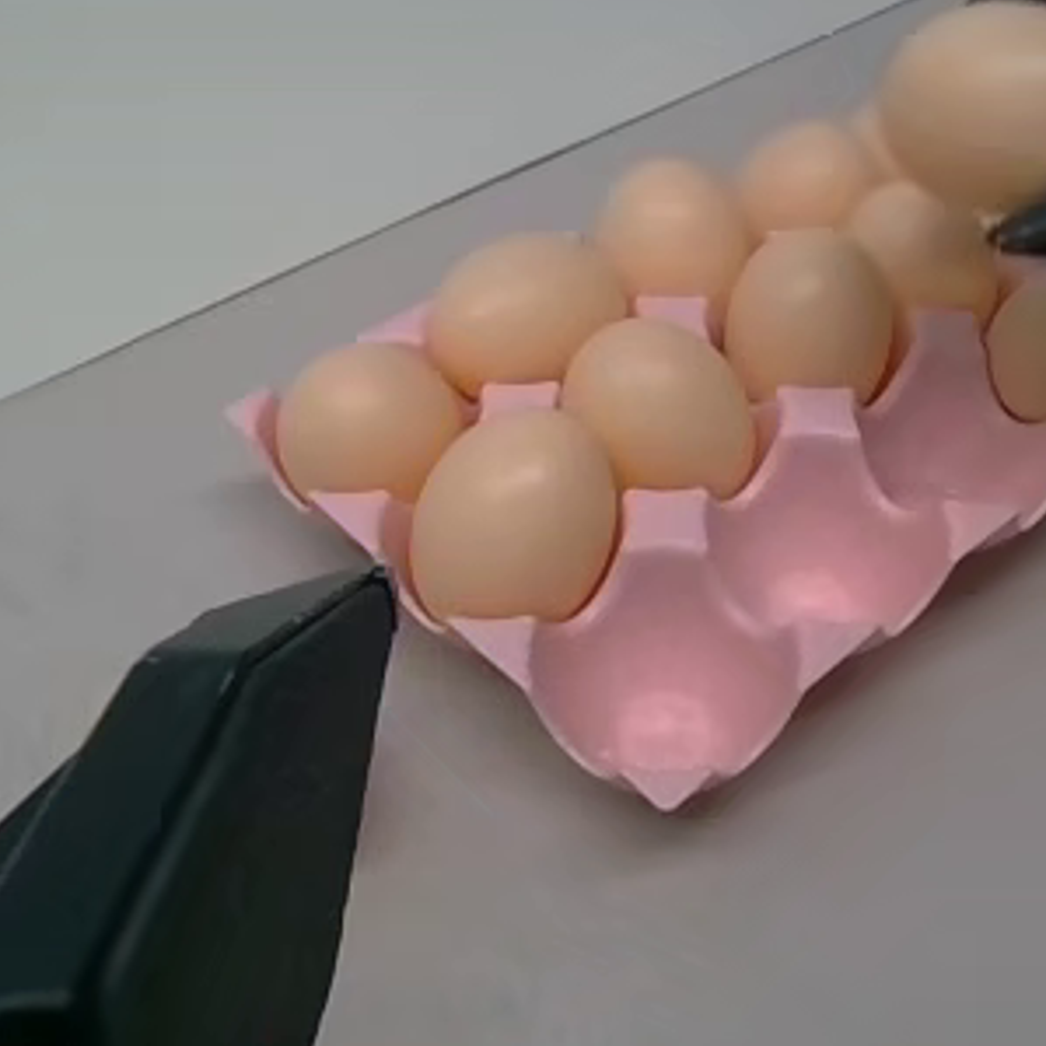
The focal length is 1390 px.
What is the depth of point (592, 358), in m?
0.280
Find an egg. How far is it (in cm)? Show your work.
Pixel: (516, 523)
Endpoints: (511, 616), (518, 413)
Span in the image = sqrt((518 - 511)**2 + (616 - 413)**2) = 203 px
Actual span ~ 4.0 cm
Distance = focal length * actual span / span in the image = 1390 * 4.0 / 203 = 27.4 cm
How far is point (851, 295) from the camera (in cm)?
30.9
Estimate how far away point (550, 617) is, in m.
0.258
